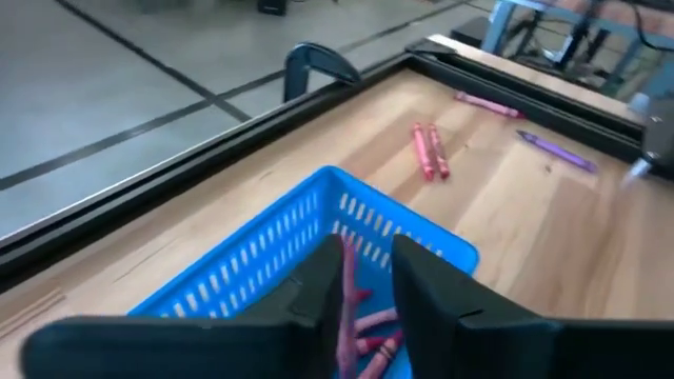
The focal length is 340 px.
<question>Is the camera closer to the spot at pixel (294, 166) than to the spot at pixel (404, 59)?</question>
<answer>Yep</answer>
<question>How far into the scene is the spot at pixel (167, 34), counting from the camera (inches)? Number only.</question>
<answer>100.5</answer>
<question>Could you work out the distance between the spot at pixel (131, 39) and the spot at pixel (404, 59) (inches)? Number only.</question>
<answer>103.7</answer>
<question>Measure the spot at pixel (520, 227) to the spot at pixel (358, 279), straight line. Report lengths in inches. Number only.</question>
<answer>6.3</answer>
